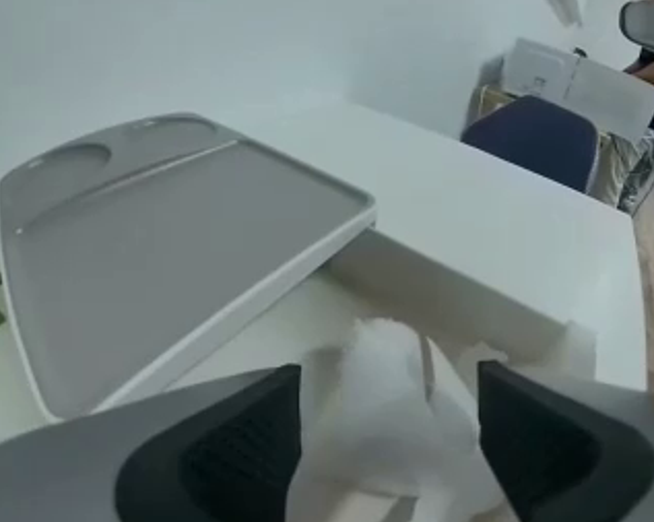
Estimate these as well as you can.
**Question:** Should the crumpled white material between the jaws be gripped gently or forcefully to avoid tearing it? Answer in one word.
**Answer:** Gently

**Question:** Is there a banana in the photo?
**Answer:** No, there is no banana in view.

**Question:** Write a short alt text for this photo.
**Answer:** A robot gripper's dark jaws are close to crumpled white material, with a grey tray and a white surface nearby.

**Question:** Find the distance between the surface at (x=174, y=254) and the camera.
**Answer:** Approximately 15.7 cm.

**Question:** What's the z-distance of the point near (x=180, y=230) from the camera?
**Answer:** Approximately 17.0 cm.

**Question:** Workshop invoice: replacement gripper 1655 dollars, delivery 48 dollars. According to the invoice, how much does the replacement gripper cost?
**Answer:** 1655 dollars

